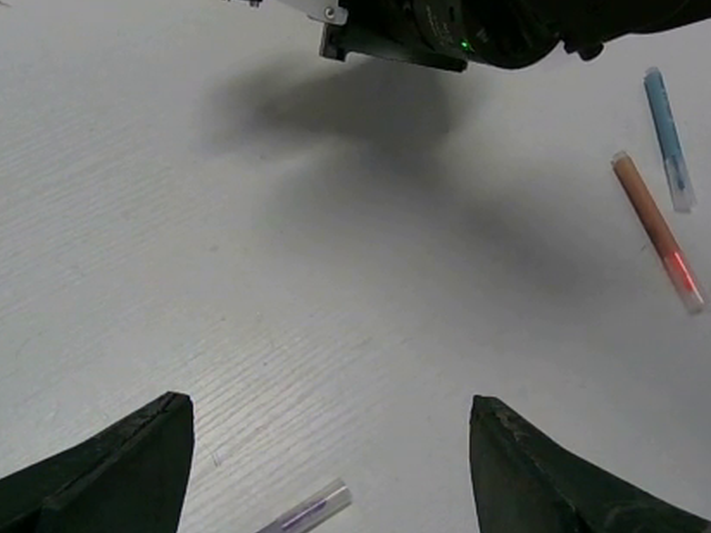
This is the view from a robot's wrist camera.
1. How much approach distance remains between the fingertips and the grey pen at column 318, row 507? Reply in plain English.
The forward offset of the grey pen at column 318, row 507 from the gripper's fingertips along the gripper's pointing direction is 66mm.
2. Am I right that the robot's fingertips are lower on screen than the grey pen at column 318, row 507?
No.
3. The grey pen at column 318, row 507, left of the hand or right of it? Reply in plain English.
The lateral correction needed for the grey pen at column 318, row 507 is to the left.
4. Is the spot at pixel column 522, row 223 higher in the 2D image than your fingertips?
Yes.
